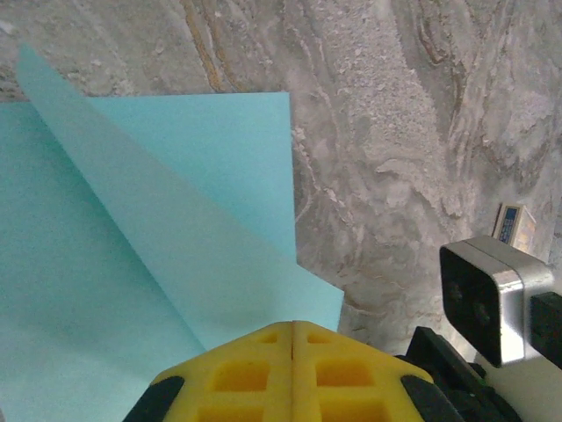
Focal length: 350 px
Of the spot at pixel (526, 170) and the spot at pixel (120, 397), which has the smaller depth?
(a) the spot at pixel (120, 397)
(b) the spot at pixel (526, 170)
a
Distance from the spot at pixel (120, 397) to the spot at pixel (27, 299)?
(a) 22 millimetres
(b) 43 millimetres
b
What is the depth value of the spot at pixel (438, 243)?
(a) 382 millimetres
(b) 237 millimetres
b
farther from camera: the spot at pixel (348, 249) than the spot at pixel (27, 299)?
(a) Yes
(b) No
a
